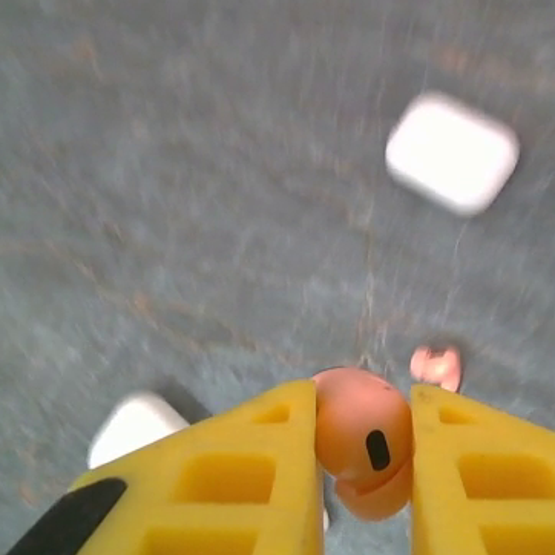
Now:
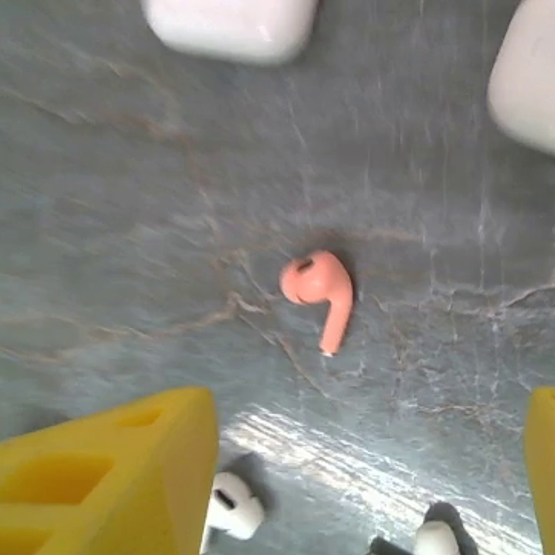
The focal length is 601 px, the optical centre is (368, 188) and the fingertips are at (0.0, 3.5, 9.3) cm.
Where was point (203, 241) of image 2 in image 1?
[357, 309]
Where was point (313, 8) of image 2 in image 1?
[498, 191]
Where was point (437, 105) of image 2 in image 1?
out of view
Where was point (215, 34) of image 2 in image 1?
[426, 180]
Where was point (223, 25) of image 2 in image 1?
[439, 177]
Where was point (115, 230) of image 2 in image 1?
[292, 275]
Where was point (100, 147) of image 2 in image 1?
[303, 214]
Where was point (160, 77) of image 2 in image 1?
[369, 187]
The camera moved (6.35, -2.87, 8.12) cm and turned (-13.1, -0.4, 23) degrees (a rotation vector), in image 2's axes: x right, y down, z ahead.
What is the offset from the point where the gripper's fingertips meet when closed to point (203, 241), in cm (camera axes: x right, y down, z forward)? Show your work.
Match in image 1: (357, 309)
Lens distortion: small
With the camera's turn undone = (357, 309) rotated by (13.1, 0.4, -23) degrees = (382, 168)
Shift in x = 382 - 203 = 179 px
Pixels from centre = 382 - 368 = 14 px
Depth = (focal length · move right - pixels from centre · move ahead) / shift = (601 · 6.35 - 14 · 8.12) / 179 = (3816.35 - 113.68) / 179 = 3702.67 / 179 = 20.7 cm
Right of the camera = (x - centre x) · depth / focal length = (203 - 368) · 20.7 / 601 = -5.7 cm
Down from the camera = (y - centre y) · depth / focal length = (241 - 188) · 20.7 / 601 = 1.8 cm
Offset = (right, down, depth) - fingertips = (-5.7, 1.8, 20.7) - (0.0, 3.5, 9.3) = (-5.7, -1.7, 11.4) cm
Between the fingers? no
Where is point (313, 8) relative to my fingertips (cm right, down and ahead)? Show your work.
Match in image 1: (498, 191)
Lens distortion: small
With the camera's turn undone = (498, 191) rotated by (13.1, 0.4, -23) degrees = (469, 0)
Shift in x = 469 - 313 = 156 px
Pixels from centre = 469 - 368 = 101 px
Depth = (focal length · move right - pixels from centre · move ahead) / shift = (601 · 6.35 - 101 · 8.12) / 156 = (3816.35 - 820.12) / 156 = 2996.23 / 156 = 19.2 cm
Right of the camera = (x - centre x) · depth / focal length = (313 - 368) · 19.2 / 601 = -1.8 cm
Down from the camera = (y - centre y) · depth / focal length = (8 - 188) · 19.2 / 601 = -5.8 cm
Offset = (right, down, depth) - fingertips = (-1.8, -5.8, 19.2) - (0.0, 3.5, 9.3) = (-1.8, -9.3, 9.9) cm
Between the fingers? no
